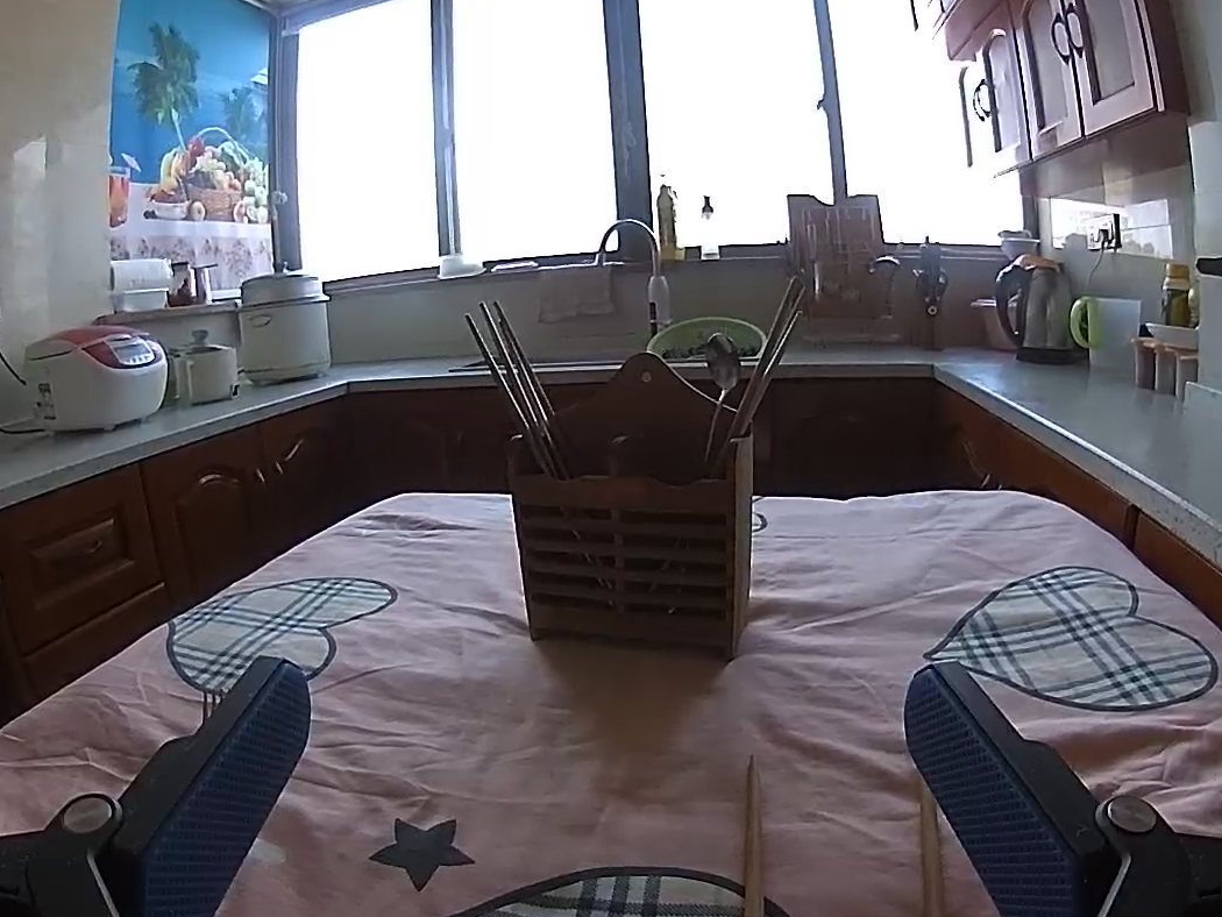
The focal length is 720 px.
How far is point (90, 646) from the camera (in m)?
0.932
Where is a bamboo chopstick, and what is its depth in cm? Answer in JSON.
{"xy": [752, 824], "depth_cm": 26.1}
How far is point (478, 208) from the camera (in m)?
2.219
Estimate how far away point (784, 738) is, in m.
0.319
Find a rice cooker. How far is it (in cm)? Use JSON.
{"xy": [93, 377], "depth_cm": 109.9}
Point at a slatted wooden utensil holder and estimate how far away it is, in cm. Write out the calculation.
Location: (630, 556)
Opposite edges: (624, 641), (637, 357)
Apparent size = sqrt((637 - 624)**2 + (641 - 357)**2) = 284 px
True size ~ 17.8 cm
Depth = focal length * true size / apparent size = 720 * 17.8 / 284 = 45.1 cm
